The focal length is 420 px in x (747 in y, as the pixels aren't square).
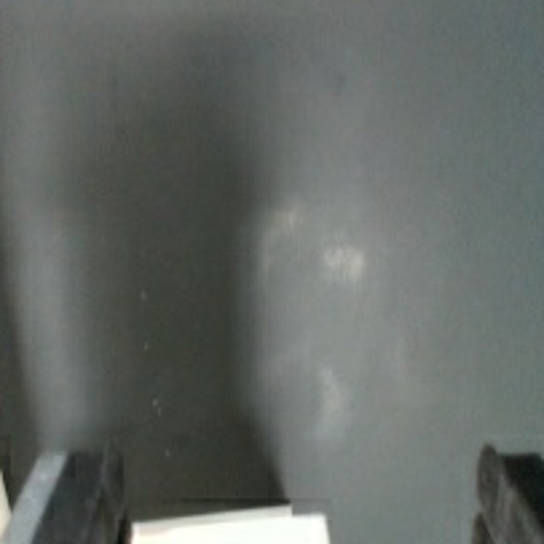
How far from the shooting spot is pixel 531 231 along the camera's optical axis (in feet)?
0.514

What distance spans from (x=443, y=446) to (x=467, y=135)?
82 mm

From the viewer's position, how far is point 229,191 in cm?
13.9

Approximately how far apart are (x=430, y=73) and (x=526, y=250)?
2.36 inches

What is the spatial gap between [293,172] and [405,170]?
39 millimetres

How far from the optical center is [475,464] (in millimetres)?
191

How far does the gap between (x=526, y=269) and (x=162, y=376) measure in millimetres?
140

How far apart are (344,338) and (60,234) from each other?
0.102 m

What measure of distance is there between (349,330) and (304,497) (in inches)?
2.03

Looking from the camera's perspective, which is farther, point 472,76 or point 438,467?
point 438,467

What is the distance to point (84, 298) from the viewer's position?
145 millimetres

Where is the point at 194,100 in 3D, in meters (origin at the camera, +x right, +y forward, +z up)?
(-0.024, 0.129, 0.029)

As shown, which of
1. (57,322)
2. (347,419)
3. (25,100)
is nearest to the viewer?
(25,100)

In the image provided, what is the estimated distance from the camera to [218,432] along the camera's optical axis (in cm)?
17.0

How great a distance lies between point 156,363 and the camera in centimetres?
15.7

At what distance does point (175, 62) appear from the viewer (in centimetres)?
12.5

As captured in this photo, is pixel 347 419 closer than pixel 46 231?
No

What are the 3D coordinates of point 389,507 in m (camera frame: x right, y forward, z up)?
(0.054, 0.194, -0.060)

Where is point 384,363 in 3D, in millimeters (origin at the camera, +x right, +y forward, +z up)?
(45, 168, -20)

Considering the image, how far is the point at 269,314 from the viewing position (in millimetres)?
155

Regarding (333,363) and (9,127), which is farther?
(333,363)

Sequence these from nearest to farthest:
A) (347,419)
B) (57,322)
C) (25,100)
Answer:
(25,100)
(57,322)
(347,419)

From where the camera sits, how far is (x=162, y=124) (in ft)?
0.426
